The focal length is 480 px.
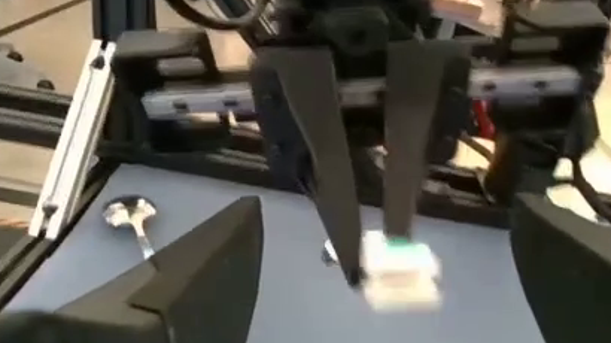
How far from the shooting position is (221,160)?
0.431 metres

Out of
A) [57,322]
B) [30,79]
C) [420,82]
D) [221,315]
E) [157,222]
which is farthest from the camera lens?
[30,79]

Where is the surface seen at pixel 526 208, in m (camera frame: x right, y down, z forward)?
(0.044, 0.007, 0.095)

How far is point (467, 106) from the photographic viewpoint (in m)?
0.157

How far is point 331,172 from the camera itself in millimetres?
140

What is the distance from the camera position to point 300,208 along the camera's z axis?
41.3 centimetres

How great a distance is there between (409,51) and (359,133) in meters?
0.040

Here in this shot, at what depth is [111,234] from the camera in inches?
13.96

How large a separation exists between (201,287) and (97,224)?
31.7 cm

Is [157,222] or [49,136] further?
[49,136]

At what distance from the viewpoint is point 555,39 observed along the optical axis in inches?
6.54

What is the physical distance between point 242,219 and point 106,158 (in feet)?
1.206

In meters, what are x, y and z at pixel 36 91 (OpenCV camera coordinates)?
(-0.261, -0.078, 0.484)

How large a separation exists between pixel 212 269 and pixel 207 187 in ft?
1.144

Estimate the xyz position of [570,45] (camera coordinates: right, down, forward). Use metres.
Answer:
(0.095, -0.045, 0.167)

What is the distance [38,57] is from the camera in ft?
8.337

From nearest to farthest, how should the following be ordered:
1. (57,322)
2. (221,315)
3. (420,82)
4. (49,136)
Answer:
1. (57,322)
2. (221,315)
3. (420,82)
4. (49,136)

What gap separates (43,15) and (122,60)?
343.0 centimetres

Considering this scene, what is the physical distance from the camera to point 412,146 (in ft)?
0.465

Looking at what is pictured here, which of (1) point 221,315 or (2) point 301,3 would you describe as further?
(2) point 301,3

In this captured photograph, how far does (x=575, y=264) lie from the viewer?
0.079m

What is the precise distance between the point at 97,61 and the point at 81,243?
13.7 cm

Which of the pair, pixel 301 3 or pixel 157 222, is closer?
pixel 301 3
